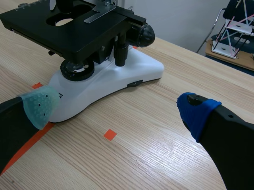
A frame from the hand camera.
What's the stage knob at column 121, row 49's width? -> 2.5 cm.
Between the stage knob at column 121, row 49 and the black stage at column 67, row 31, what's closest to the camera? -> The black stage.
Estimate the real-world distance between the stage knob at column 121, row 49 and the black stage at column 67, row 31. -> 10.5 cm.
